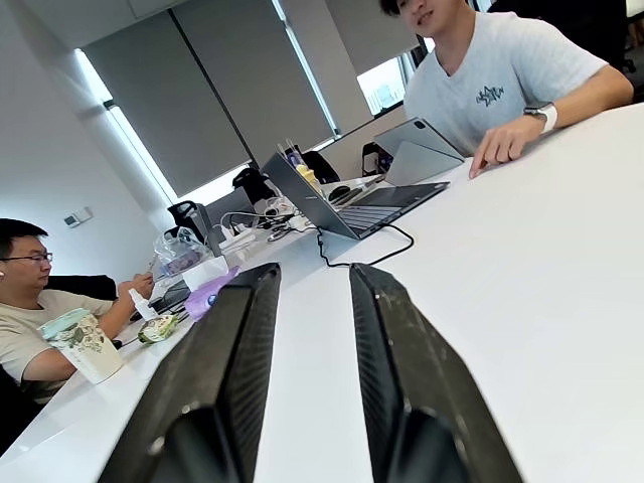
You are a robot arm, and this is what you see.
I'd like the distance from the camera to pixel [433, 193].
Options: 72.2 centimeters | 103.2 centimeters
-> 72.2 centimeters
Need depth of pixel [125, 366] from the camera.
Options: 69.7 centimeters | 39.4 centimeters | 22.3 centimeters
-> 69.7 centimeters
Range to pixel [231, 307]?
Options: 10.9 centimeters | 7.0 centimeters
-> 7.0 centimeters
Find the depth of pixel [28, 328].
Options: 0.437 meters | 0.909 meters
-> 0.909 meters
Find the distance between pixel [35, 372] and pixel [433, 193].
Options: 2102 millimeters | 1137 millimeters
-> 1137 millimeters
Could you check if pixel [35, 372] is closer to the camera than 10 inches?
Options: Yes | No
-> No
